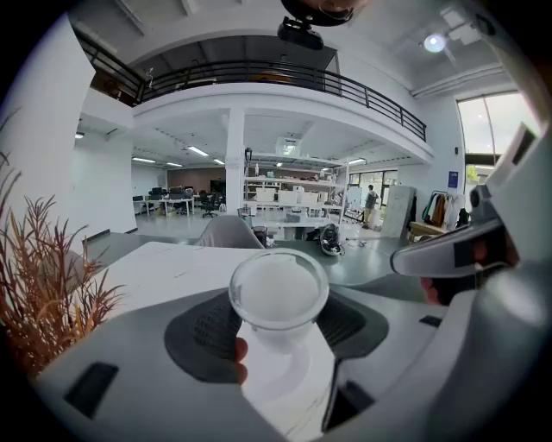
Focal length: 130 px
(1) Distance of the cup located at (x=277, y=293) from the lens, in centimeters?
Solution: Close to 6.8 centimeters.
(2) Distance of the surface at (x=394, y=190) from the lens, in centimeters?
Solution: Close to 339.3 centimeters.
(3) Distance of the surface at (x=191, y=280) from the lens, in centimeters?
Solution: Close to 30.7 centimeters.
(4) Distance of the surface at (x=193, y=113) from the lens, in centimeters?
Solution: Close to 169.1 centimeters.
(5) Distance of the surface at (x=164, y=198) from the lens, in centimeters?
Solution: Close to 455.6 centimeters.
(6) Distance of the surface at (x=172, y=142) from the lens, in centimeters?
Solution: Close to 307.2 centimeters.
